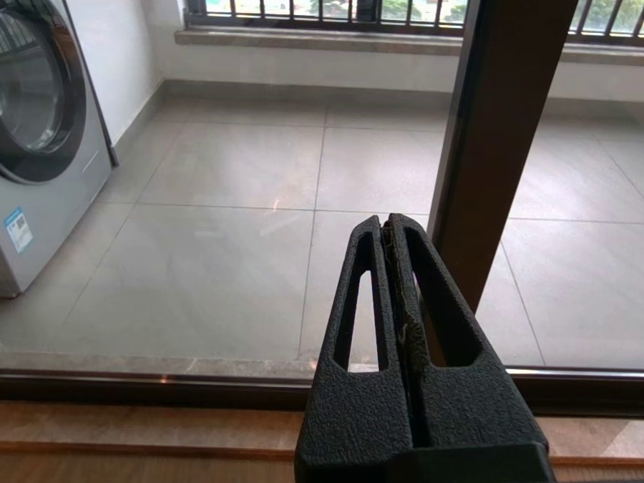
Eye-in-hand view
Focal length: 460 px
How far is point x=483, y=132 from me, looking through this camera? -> 0.531 m.
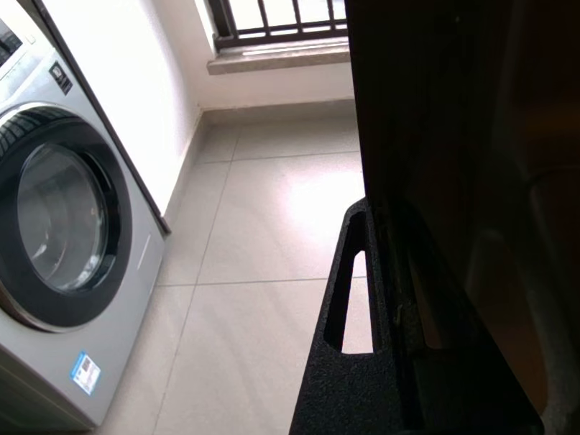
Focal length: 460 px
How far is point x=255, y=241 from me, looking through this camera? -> 1.748 m.
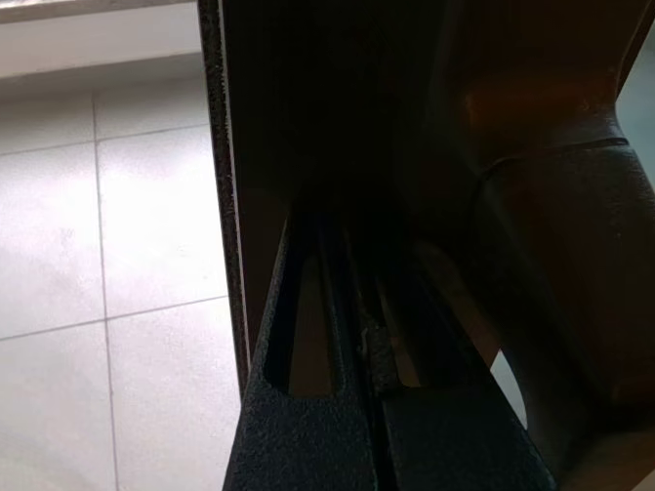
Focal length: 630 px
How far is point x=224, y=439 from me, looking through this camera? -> 1.284 m.
